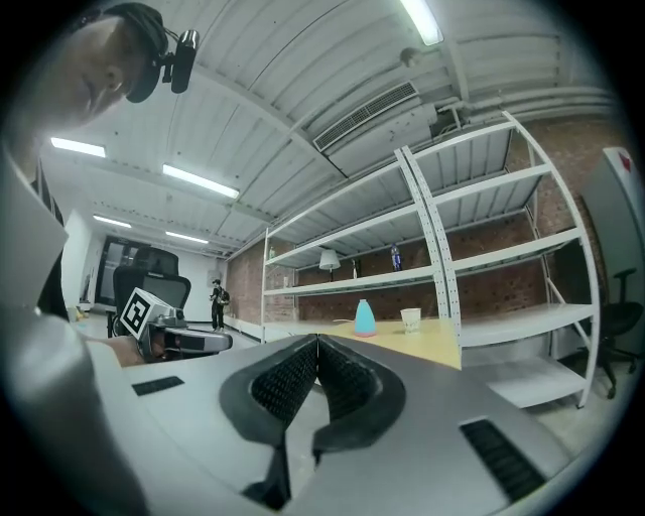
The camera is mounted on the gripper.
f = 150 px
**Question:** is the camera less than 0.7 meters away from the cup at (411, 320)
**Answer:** Yes.

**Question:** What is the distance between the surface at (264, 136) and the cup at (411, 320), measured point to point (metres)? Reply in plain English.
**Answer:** In the real scene, the surface at (264, 136) and the cup at (411, 320) are separated by 2.38 meters, point to point.

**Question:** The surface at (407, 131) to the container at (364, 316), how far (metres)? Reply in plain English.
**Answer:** A straight line from the surface at (407, 131) to the container at (364, 316) would be 1.98 meters long.

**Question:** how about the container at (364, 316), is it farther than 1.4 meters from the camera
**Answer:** No.

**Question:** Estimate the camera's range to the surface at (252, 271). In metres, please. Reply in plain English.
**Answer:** The image puts the surface at (252, 271) at a depth of 3.77 meters.

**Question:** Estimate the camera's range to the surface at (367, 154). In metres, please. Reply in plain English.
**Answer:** The surface at (367, 154) lies at roughly 1.65 meters from the camera.

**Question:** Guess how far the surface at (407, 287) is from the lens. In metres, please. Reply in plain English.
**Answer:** Looking through the camera, the surface at (407, 287) is about 1.40 meters away.

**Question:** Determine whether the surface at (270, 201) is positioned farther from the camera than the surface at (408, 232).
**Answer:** Yes.

